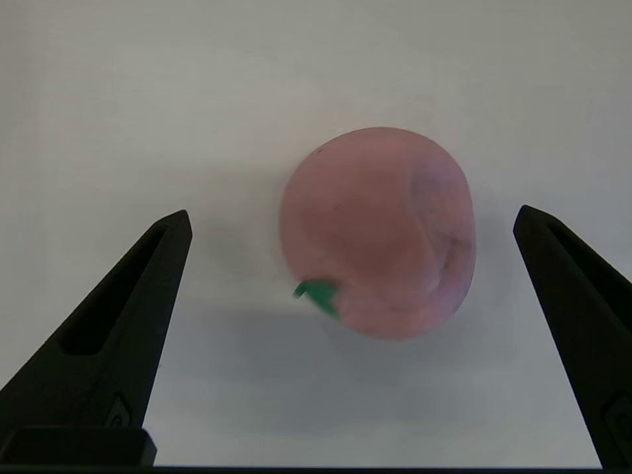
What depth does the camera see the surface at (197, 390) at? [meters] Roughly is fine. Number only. 0.21
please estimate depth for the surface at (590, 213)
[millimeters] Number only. 208
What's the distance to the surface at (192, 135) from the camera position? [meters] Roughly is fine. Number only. 0.19
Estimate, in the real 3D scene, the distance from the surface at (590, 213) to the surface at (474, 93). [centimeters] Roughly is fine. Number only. 8
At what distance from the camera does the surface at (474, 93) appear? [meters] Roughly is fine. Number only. 0.20
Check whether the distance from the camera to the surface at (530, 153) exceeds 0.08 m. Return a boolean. true
